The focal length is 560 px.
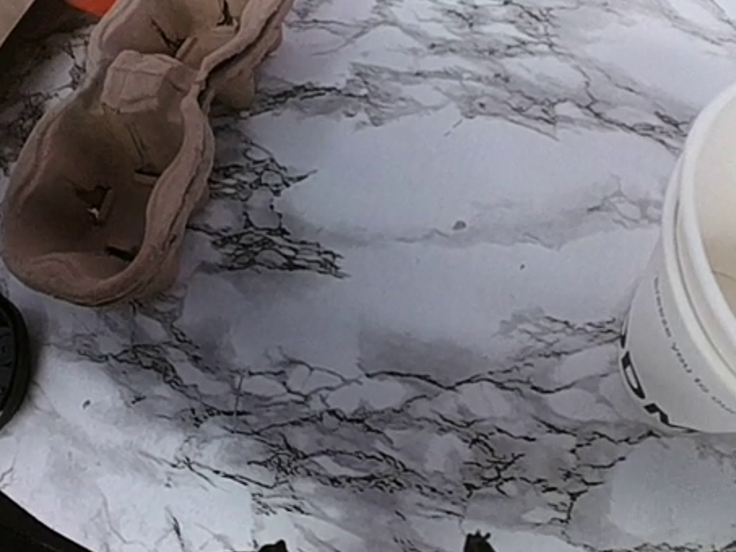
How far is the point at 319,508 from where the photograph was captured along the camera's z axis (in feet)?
0.701

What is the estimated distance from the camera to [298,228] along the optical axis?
0.861ft

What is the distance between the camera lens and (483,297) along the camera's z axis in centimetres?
23.3

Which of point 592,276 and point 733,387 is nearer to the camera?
point 733,387

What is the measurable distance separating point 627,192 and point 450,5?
151mm

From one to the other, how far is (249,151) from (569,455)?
0.212m

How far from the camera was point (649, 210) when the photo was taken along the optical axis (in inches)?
9.13

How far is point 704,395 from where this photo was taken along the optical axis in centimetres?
12.5

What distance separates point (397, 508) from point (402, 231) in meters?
0.120

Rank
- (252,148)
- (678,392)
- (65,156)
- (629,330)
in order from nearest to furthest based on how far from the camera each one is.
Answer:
(678,392)
(629,330)
(65,156)
(252,148)

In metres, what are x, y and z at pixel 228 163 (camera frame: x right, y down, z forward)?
(-0.073, -0.059, 0.285)

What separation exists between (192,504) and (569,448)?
0.161 meters

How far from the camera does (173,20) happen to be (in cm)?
29.2

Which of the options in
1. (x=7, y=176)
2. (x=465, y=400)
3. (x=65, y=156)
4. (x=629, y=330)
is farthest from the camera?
(x=7, y=176)

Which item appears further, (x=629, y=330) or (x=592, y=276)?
(x=592, y=276)

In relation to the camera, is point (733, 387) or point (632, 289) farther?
point (632, 289)

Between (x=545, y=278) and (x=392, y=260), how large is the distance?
2.64 inches

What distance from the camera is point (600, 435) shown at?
0.666 feet

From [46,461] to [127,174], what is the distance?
0.510ft

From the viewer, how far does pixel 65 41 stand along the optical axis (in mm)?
366

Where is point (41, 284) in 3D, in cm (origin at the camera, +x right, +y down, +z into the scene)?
(-14.2, 0.3, 21.6)

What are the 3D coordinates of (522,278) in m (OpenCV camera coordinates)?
(0.066, 0.001, 0.233)

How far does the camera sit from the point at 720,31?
260mm
